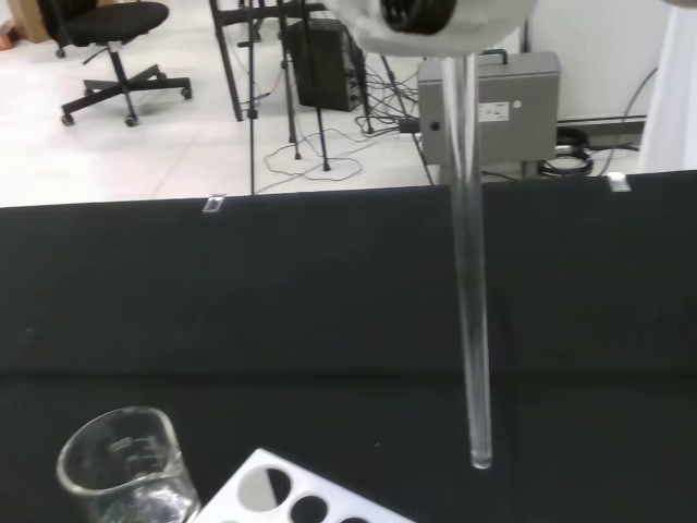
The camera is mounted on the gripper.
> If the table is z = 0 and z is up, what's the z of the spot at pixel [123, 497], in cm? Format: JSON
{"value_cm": 9.0}
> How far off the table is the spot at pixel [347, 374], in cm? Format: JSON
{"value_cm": 0.0}
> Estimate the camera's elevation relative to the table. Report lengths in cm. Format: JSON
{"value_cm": 39.7}
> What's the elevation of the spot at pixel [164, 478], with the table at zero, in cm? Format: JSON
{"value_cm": 9.3}
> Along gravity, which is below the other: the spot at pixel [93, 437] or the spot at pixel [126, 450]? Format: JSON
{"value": "spot at pixel [126, 450]"}
